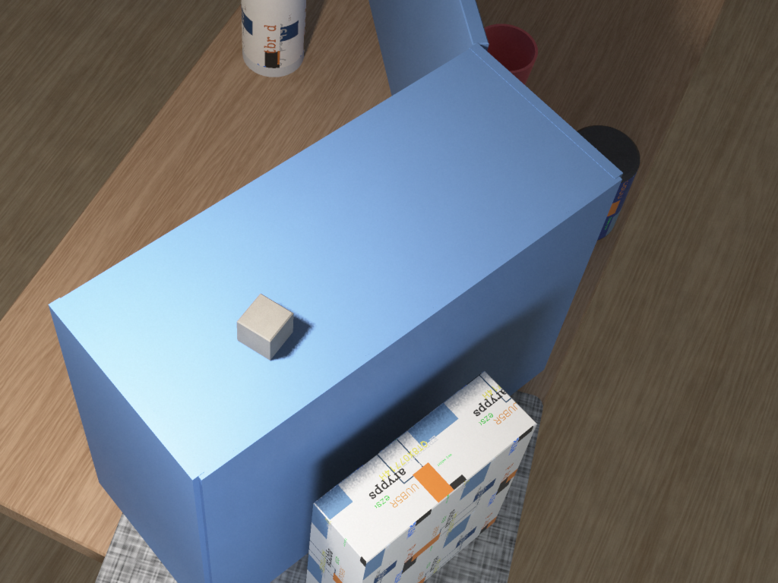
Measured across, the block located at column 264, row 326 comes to 1.4 in.
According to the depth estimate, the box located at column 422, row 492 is 36.1 in from the camera.
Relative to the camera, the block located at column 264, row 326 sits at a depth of 32.7 in.
